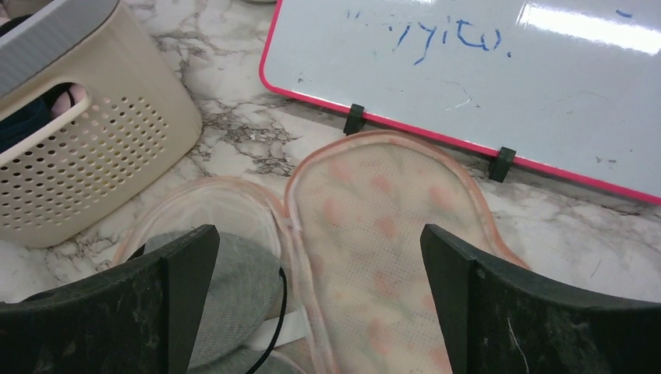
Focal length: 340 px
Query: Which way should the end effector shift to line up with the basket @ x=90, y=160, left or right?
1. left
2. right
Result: 1. left
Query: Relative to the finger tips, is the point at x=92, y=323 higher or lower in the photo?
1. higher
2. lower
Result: 2. lower
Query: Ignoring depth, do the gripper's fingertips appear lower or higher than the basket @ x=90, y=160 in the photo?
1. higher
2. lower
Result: 2. lower
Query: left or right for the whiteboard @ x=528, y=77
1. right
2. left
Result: 1. right
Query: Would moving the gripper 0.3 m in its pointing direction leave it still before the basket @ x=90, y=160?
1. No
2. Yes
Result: 1. No
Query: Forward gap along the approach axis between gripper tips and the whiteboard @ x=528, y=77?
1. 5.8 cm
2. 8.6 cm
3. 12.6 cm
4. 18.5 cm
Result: 4. 18.5 cm
